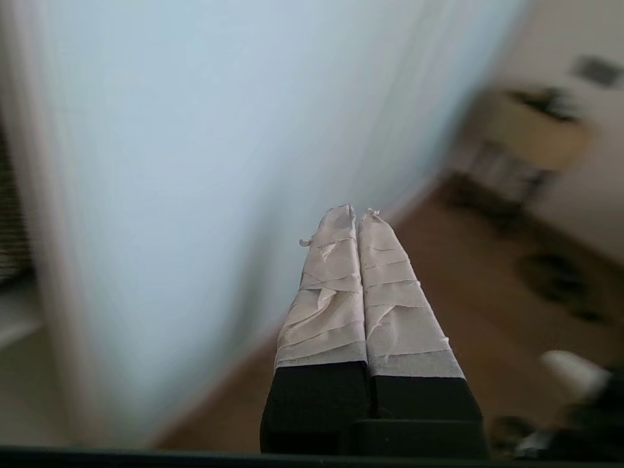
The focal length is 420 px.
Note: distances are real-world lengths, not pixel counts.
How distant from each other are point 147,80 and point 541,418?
4.951 feet

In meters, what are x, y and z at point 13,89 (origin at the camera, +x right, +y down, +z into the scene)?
(-0.238, -0.115, 0.338)

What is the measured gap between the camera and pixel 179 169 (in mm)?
509

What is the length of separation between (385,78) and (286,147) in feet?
1.110

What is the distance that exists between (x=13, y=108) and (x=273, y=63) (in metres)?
0.305

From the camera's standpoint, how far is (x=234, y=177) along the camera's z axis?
0.612 meters

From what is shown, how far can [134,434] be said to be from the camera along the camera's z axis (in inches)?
34.58

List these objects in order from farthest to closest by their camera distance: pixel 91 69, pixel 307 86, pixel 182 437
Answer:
pixel 182 437 > pixel 307 86 > pixel 91 69

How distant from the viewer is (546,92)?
6.225ft

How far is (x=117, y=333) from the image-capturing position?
591 mm

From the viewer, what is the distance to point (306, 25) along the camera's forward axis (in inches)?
22.19

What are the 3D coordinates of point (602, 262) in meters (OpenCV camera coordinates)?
(1.465, 0.146, 2.133)

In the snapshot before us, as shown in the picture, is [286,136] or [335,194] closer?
[286,136]

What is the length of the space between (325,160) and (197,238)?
342 millimetres

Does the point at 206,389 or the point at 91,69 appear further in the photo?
the point at 206,389

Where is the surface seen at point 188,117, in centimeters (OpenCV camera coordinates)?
(-13.9, -13.0, 47.7)

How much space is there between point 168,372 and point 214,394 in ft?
1.131

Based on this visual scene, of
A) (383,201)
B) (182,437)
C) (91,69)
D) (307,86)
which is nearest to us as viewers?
(91,69)

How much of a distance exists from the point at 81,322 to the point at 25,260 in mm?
156

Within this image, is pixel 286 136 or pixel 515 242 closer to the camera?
pixel 286 136

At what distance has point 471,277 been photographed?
1745 millimetres

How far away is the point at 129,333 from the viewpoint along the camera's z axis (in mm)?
617

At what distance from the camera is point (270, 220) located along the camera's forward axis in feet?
2.623
